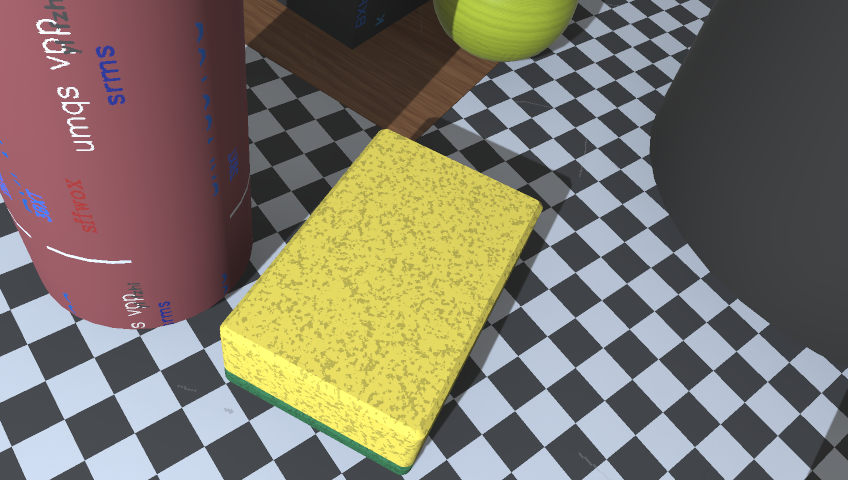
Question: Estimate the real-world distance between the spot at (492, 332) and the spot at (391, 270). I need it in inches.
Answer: 2 inches

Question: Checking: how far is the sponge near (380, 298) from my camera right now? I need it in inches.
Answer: The depth is 9 inches.

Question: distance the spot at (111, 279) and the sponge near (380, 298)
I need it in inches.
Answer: Somewhere around 3 inches.

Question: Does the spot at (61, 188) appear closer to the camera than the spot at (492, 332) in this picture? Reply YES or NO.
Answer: YES

